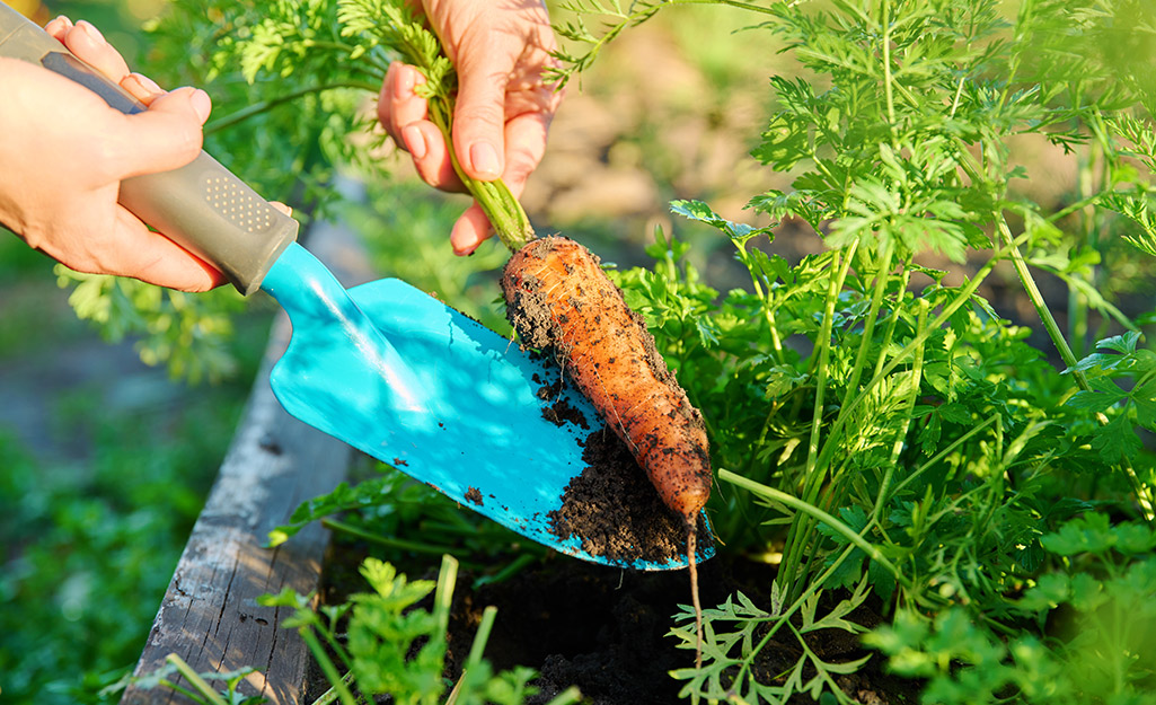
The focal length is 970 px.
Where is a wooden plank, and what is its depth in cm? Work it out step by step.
Position in the image: (243, 528)
Edges: (184, 702), (343, 230)
Size in the image = sqrt((343 - 184)**2 + (702 - 230)**2) = 498 px
Physical size ~ 22.1 cm
Distance from the camera = focal length * physical size / size in the image = 970 * 22.1 / 498 = 43.0 cm
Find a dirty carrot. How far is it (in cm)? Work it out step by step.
Position in the image: (581, 320)
Edges: (386, 10), (700, 653)
Size in the image = sqrt((700 - 386)**2 + (653 - 10)**2) = 716 px
Physical size ~ 29.6 cm
Distance from the camera = focal length * physical size / size in the image = 970 * 29.6 / 716 = 40.1 cm
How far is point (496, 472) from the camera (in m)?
0.405
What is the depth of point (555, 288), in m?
0.408
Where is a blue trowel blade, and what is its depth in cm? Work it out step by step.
Position in the image: (432, 397)
Edges: (263, 283), (682, 564)
Size in the image = sqrt((682 - 263)**2 + (564 - 283)**2) = 505 px
Physical size ~ 22.1 cm
Distance from the camera = focal length * physical size / size in the image = 970 * 22.1 / 505 = 42.4 cm
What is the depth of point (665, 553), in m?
0.369
